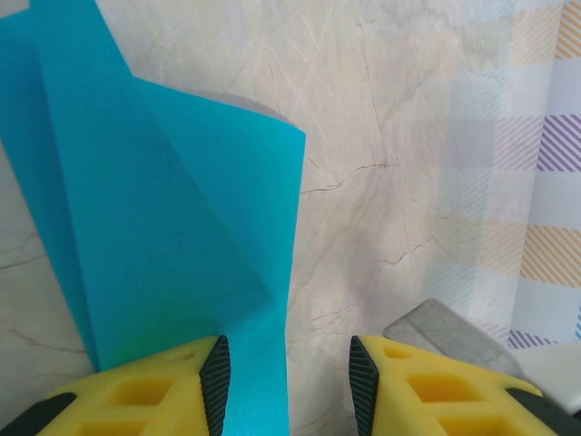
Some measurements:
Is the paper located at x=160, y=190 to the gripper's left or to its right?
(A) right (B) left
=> (B)
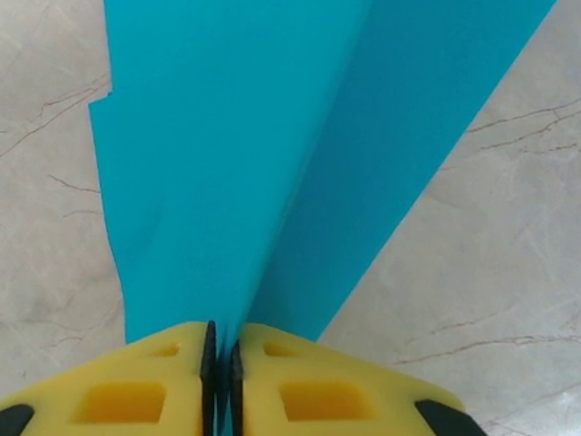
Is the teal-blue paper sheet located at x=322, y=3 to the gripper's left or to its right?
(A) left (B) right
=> (B)
